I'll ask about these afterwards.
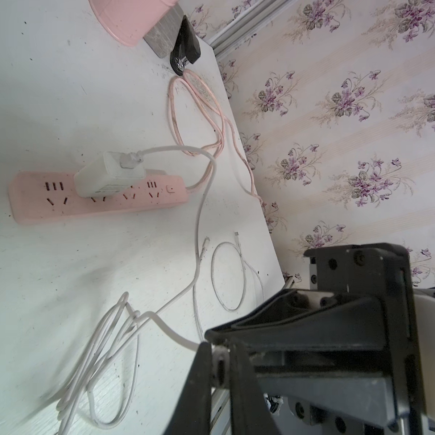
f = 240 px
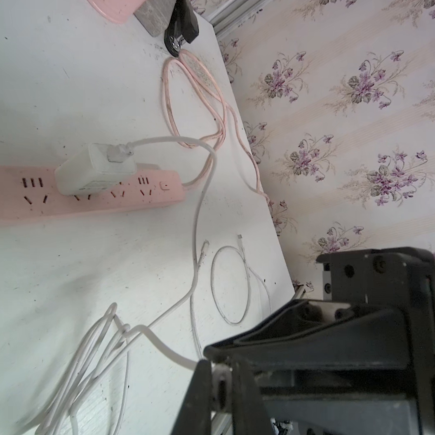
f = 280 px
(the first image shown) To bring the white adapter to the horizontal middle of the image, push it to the right.
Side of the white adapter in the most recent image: left.
